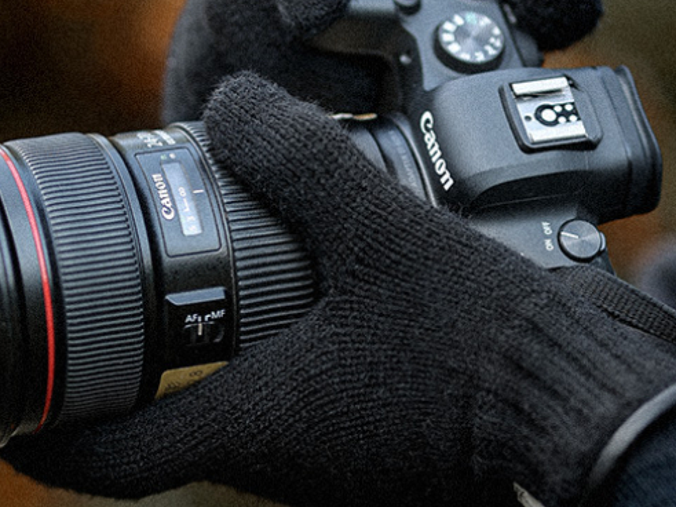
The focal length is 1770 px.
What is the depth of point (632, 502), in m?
0.447
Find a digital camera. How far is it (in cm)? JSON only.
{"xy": [214, 256], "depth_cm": 51.8}
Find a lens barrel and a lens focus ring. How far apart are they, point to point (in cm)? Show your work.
Lens barrel: pixel (87, 274), depth ≈ 50.4 cm
Lens focus ring: pixel (92, 272), depth ≈ 50.5 cm
Offset in the image plane ≈ 0.2 cm
Depth offset = 50.5 − 50.4 = 0.1 cm
Straight-line distance = √(offset in the image plane² + depth offset²) = √(0.2² + 0.1²) = 0.2 cm
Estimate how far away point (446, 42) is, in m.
0.560
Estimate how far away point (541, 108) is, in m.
0.532
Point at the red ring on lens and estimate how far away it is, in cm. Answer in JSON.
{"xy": [44, 285], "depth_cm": 49.7}
